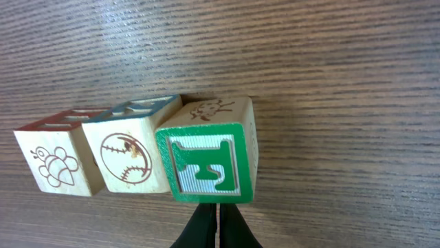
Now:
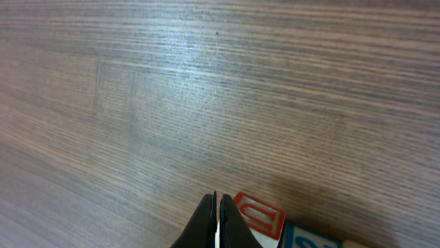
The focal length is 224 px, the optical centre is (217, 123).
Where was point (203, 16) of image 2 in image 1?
out of view
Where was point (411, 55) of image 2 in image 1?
out of view
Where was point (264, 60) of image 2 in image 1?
out of view
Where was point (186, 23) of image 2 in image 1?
out of view
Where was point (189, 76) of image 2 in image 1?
out of view
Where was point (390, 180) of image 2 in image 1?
[190, 13]
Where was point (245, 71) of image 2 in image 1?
out of view
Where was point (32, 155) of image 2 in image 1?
out of view
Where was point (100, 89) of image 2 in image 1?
out of view
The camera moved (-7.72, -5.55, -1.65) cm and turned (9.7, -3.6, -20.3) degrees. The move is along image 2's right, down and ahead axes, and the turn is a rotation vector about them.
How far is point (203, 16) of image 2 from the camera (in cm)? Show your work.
Same point in image 1: out of view, so can't triangulate
Depth by eye ≈ 13.5 cm
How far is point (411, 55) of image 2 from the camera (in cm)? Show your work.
Same point in image 1: out of view, so can't triangulate
Depth by eye ≈ 10.1 cm
